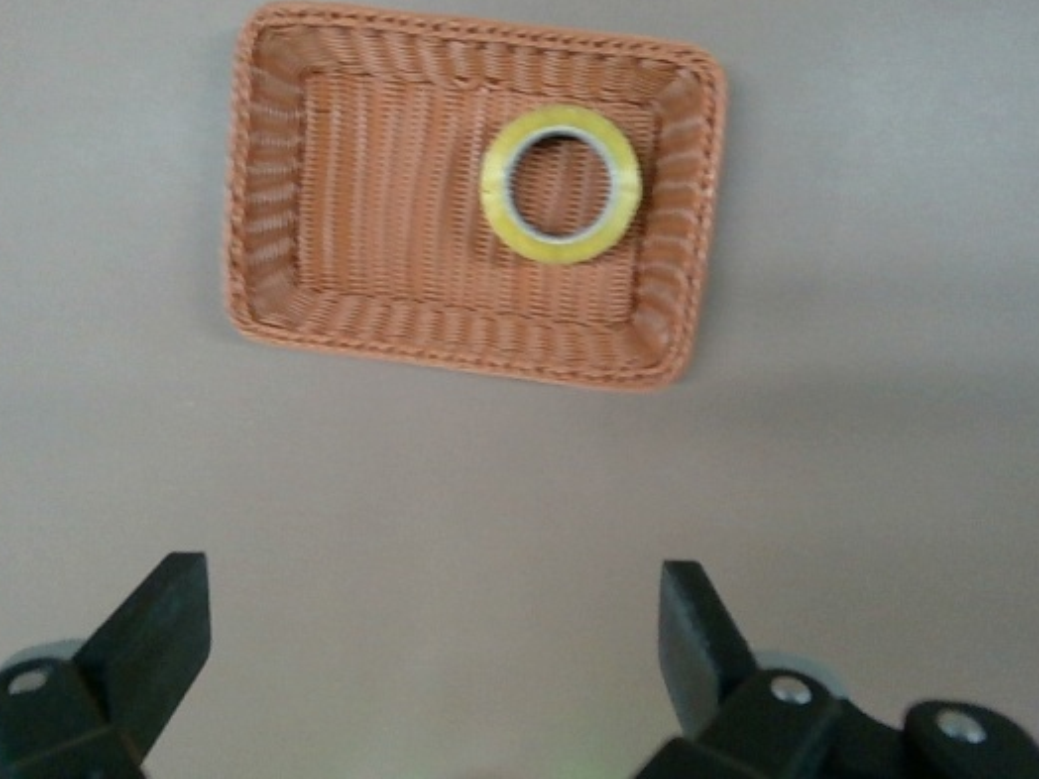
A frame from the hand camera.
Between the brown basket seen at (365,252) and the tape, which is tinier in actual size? tape
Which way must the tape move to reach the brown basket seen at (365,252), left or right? left
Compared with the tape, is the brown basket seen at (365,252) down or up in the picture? down
